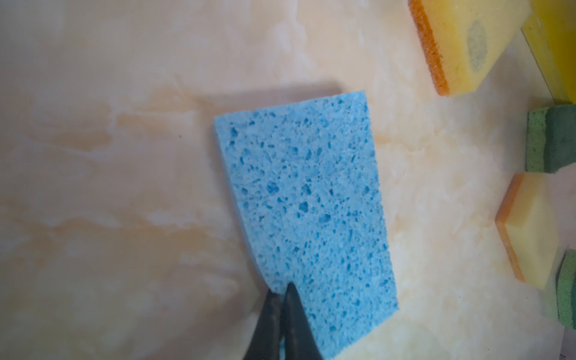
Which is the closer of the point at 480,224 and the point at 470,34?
the point at 470,34

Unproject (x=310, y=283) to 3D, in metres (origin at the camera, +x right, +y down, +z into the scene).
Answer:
(0.014, 0.044, 0.093)

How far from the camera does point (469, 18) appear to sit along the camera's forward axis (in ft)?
0.415

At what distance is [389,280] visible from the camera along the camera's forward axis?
0.112 meters

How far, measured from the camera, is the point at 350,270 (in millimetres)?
101

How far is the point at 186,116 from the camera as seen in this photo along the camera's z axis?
0.080 metres

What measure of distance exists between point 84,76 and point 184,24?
0.126 feet

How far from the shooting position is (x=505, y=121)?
0.209m

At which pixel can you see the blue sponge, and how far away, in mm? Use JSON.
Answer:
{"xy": [305, 202], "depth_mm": 90}

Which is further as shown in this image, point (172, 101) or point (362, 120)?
point (362, 120)

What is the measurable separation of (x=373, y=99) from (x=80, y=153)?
14.1 centimetres

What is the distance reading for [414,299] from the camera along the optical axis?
0.516ft

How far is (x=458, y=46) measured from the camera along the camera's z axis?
0.127 meters

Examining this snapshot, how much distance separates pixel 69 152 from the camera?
6.6 centimetres

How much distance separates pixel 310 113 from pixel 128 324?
10.6 cm

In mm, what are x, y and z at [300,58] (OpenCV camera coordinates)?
(10, -56, 100)

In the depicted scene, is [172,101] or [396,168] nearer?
[172,101]

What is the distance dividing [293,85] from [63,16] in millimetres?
83
